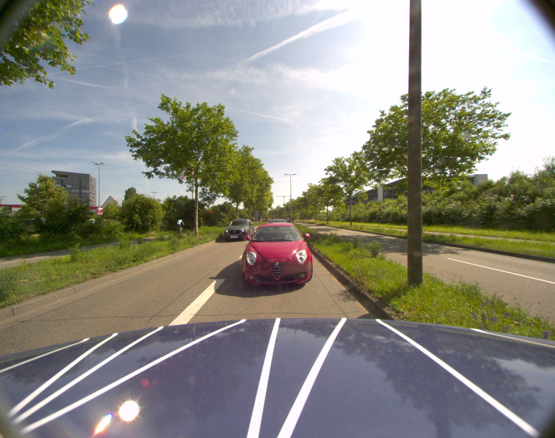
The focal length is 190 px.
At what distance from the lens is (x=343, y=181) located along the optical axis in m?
32.0

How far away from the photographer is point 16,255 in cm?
941

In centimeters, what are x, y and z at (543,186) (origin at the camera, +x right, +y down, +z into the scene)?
(2468, -319, 1812)

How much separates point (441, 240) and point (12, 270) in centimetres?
2037

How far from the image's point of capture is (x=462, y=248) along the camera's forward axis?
1011 centimetres

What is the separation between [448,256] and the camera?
8.57 meters

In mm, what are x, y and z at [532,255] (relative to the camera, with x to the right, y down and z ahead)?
(10170, 1351, 7802)

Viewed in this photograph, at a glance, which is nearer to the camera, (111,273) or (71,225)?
(111,273)

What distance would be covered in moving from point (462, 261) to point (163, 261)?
1165 centimetres

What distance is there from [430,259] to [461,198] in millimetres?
27601

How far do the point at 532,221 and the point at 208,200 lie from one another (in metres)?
35.5

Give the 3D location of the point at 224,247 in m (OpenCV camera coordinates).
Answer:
(-3.32, 1.63, 12.01)

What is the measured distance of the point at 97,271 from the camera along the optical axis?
5.95 m

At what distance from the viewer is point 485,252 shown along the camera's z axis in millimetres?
9022

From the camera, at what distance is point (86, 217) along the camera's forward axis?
45.2 feet

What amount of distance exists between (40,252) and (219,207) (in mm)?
42003

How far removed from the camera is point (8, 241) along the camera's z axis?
9975 mm

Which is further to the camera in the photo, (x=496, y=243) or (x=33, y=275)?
(x=496, y=243)

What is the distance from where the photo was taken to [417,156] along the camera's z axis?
333 centimetres

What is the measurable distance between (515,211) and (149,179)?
32377 millimetres

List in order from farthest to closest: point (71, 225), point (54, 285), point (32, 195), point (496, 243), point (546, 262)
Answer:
point (32, 195) > point (71, 225) > point (496, 243) > point (546, 262) > point (54, 285)

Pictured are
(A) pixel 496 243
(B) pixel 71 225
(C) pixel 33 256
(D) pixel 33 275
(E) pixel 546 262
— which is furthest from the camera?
(B) pixel 71 225

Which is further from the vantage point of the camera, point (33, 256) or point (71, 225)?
point (71, 225)
